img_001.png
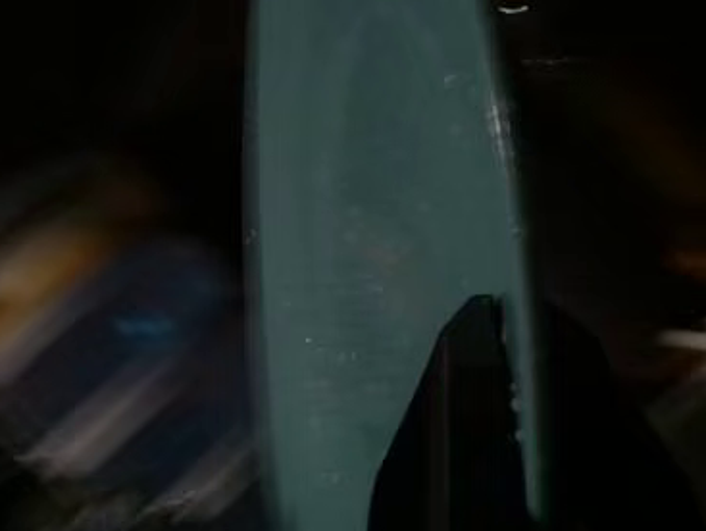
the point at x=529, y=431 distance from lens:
7 cm
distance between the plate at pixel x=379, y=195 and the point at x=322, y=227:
4 cm
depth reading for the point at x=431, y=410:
8 cm
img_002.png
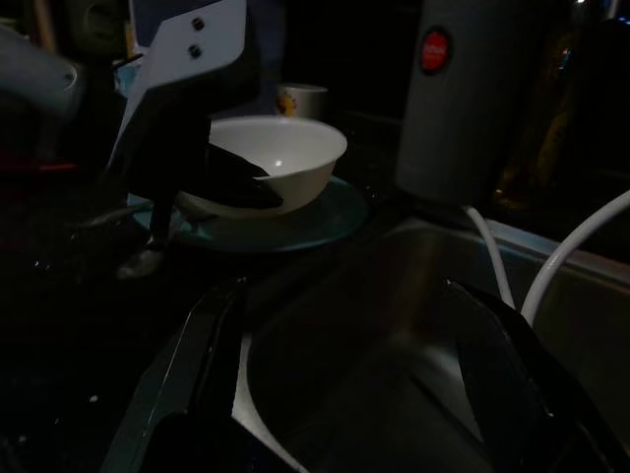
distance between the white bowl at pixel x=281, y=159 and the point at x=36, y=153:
20 cm
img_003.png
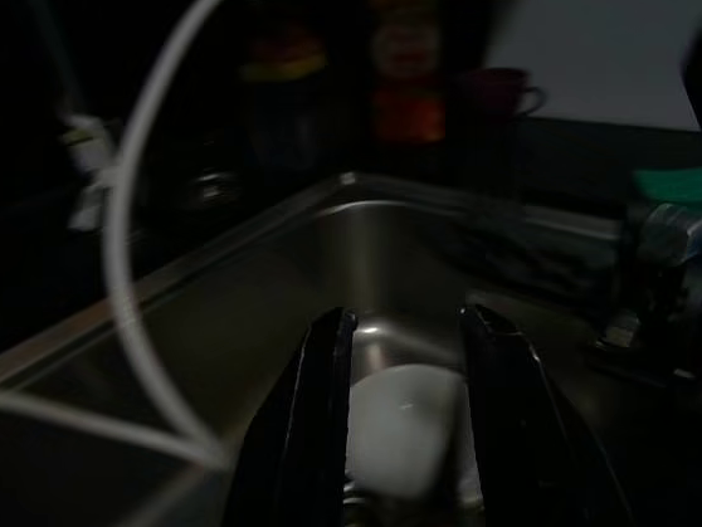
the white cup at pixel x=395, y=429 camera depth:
50 cm
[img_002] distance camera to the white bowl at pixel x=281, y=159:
38 cm
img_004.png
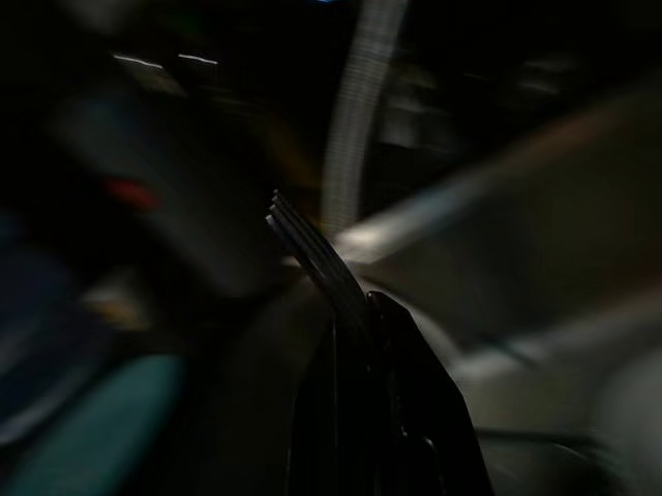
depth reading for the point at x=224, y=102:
41 cm
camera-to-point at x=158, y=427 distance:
34 cm
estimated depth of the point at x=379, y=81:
30 cm
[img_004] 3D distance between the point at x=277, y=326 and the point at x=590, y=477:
30 cm
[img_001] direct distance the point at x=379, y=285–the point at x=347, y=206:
2 cm
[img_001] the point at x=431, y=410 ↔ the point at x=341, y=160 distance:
10 cm
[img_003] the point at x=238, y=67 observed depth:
56 cm
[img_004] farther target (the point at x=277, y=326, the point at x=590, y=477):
the point at x=277, y=326
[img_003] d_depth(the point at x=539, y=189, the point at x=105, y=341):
9 cm
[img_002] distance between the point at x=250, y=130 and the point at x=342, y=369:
27 cm
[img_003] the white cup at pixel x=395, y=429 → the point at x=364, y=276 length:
18 cm
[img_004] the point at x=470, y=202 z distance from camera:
38 cm
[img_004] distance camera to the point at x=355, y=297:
9 cm
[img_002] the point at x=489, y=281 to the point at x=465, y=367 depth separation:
35 cm
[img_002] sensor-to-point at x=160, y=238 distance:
26 cm
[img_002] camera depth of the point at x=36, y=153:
22 cm
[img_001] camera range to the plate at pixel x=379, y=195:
16 cm
